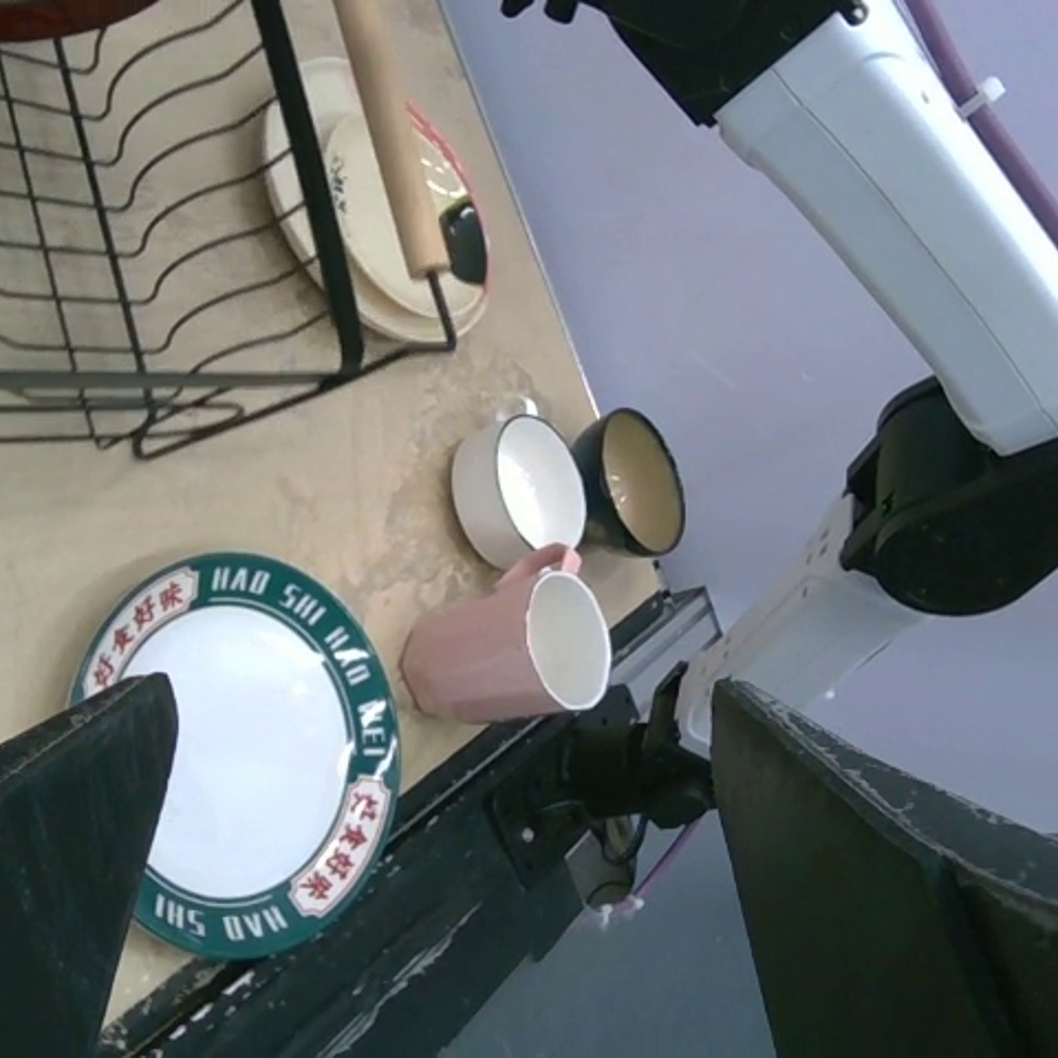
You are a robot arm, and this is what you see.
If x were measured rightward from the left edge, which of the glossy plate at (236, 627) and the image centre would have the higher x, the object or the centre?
the centre

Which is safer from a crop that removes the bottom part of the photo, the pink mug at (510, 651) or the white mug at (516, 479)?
the white mug

